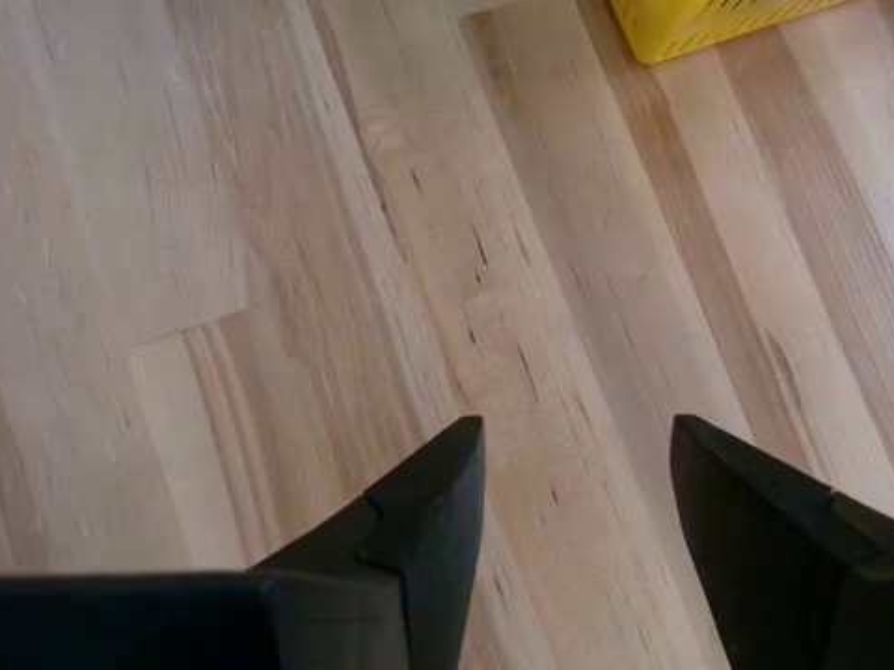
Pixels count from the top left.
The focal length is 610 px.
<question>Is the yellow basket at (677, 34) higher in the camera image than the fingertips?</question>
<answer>Yes.</answer>
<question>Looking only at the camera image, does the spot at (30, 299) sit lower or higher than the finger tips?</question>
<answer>In the camera image, the spot at (30, 299) appears higher than the finger tips.</answer>
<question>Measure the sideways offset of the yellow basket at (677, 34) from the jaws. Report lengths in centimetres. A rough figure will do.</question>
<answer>The lateral move that lines the hand up with the yellow basket at (677, 34) is 4 centimetres to the right.</answer>
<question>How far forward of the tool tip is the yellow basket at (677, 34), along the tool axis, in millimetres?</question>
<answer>Counting only the direction the gripper points, the yellow basket at (677, 34) is ahead of the jaw tips by 123 millimetres.</answer>
